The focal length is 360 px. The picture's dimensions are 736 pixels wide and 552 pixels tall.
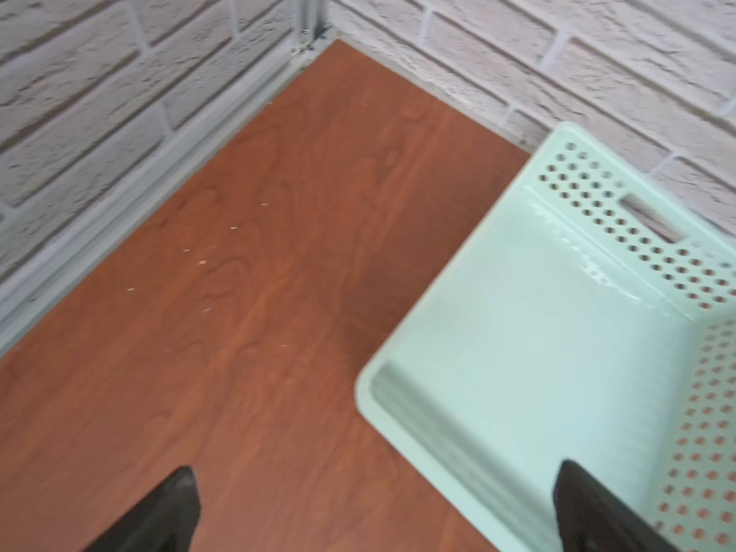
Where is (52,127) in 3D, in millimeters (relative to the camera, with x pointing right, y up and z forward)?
(-245, 109, 290)

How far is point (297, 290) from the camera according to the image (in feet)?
1.086

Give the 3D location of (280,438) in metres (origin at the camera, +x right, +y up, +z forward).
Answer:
(-0.066, -0.115, 0.284)

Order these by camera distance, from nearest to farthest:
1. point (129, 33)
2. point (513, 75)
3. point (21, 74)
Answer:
point (21, 74), point (129, 33), point (513, 75)

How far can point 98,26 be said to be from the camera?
0.279m

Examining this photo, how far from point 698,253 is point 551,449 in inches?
9.44

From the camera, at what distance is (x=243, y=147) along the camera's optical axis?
0.379 metres

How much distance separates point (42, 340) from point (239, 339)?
0.141m

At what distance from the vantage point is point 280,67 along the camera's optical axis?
48.5 centimetres

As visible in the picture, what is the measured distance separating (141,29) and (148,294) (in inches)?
8.31

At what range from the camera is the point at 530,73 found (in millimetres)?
415

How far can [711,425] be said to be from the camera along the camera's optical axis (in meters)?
0.308

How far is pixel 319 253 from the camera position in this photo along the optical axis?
1.143ft

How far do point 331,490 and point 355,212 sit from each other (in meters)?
0.231

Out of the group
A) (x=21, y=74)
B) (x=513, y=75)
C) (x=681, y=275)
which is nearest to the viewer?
(x=21, y=74)

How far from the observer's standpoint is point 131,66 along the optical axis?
1.056ft

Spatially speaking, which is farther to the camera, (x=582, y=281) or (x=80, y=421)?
(x=582, y=281)

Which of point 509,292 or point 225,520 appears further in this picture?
point 509,292

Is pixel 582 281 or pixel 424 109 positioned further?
pixel 424 109

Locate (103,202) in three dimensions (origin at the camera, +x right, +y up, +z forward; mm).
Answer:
(-264, 69, 372)

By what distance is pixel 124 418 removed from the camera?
273mm

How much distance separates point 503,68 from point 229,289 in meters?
0.388

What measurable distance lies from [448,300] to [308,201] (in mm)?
167
